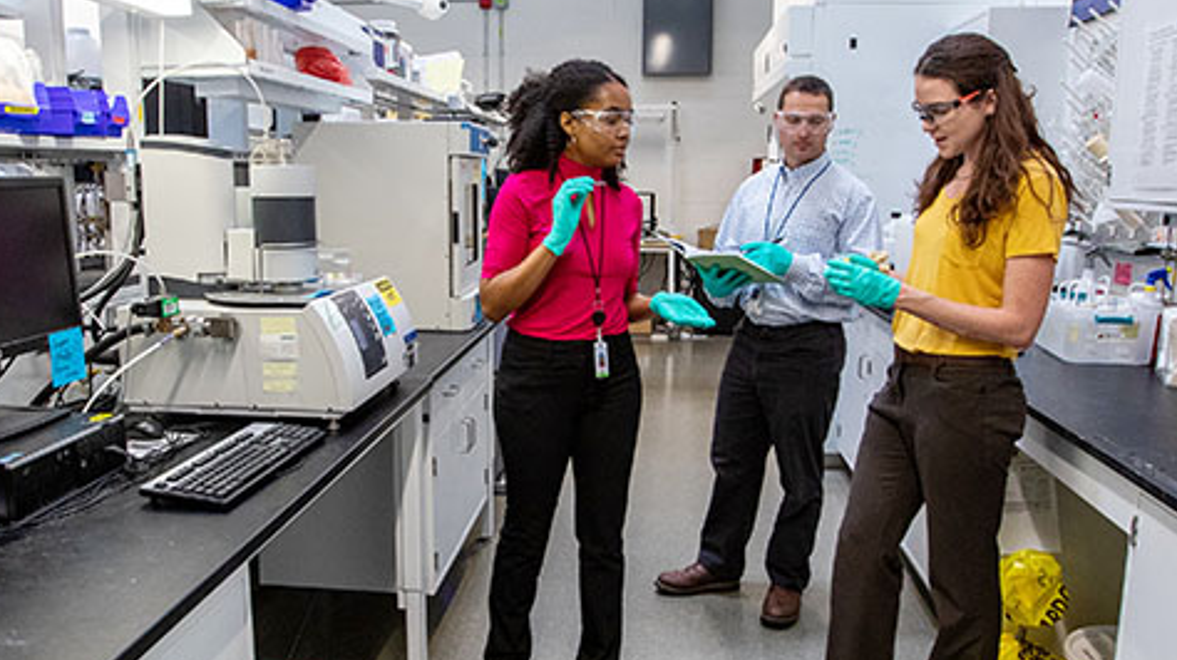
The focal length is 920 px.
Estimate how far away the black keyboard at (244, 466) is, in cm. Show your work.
Endpoints: (166, 507), (313, 425)
Real size ≈ 28.7 cm
Apparent size = √((313 - 166)² + (507 - 425)²) = 168 px
Distance from the camera = focal length · real size / apparent size = 920 · 28.7 / 168 = 157.2 cm
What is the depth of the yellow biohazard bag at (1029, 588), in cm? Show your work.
Endpoints: (1033, 548), (1033, 628)
Real size ≈ 19.1 cm
Apparent size = 628 - 548 = 80 px
Distance from the camera = focal length · real size / apparent size = 920 · 19.1 / 80 = 219.7 cm
